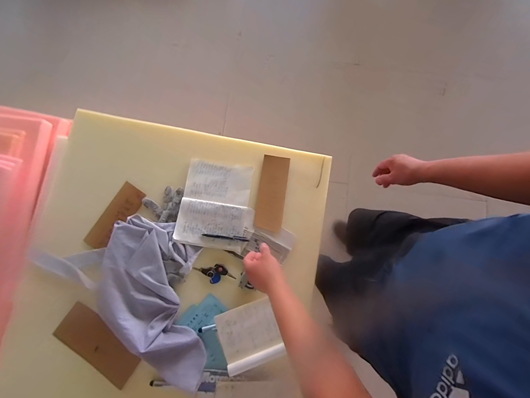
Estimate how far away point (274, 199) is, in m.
0.755
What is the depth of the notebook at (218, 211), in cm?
73.0
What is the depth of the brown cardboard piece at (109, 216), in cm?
71.5
